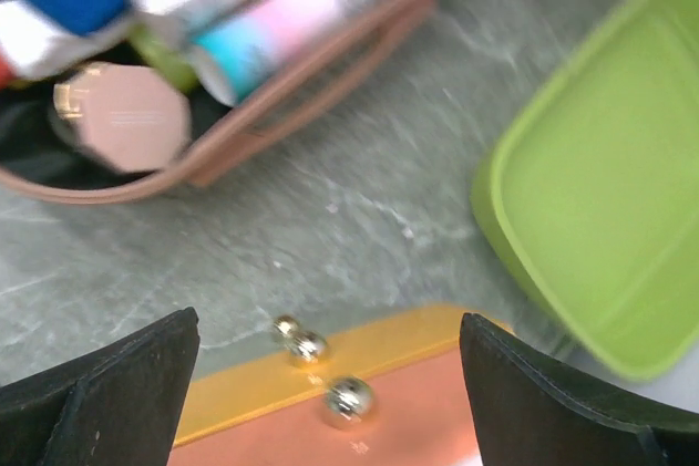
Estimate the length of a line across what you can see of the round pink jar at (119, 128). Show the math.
True size ~ 6.5 cm
Edges: (115, 172), (126, 65)
Apparent size = sqrt((126 - 115)**2 + (172 - 65)**2) = 108 px
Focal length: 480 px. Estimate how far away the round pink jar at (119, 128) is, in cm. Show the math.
Distance from the camera = focal length * true size / apparent size = 480 * 6.5 / 108 = 28.9 cm
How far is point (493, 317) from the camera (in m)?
0.47
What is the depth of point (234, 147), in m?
0.31
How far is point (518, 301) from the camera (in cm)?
48.1
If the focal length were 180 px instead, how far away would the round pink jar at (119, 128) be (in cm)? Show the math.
Distance from the camera = focal length * true size / apparent size = 180 * 6.5 / 108 = 10.8 cm
